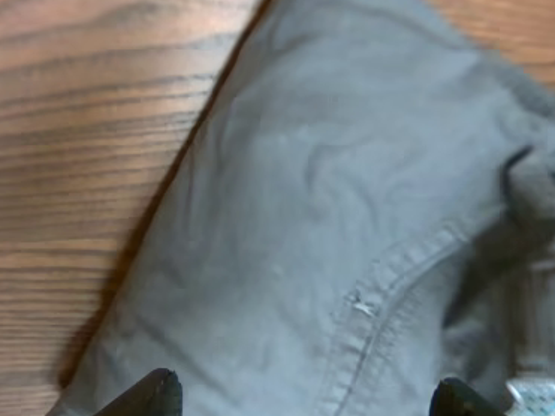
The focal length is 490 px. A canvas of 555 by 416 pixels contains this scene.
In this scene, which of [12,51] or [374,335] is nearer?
[12,51]

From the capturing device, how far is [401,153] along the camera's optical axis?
0.813ft

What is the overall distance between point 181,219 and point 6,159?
0.090 metres

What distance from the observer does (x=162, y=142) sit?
256mm

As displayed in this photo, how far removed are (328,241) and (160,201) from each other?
0.300ft

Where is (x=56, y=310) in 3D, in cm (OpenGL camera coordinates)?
(-11.7, -5.4, -26.3)

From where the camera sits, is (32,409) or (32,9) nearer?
(32,9)

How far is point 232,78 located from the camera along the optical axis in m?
0.244

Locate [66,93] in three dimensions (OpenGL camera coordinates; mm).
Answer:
(-101, 55, -243)

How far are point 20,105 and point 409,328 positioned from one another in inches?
8.99

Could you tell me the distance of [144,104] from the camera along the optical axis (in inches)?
9.88

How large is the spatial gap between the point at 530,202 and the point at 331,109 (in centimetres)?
11.9

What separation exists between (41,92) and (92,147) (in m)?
0.033

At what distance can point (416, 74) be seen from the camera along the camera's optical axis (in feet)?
0.821

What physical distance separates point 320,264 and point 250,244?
38mm

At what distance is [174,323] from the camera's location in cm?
23.5

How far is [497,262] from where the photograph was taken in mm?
259

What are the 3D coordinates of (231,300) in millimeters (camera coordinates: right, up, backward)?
(-22, -45, -238)

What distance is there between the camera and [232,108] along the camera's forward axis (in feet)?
0.782

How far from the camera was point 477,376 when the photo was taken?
25.7 centimetres

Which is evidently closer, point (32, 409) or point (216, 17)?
point (216, 17)
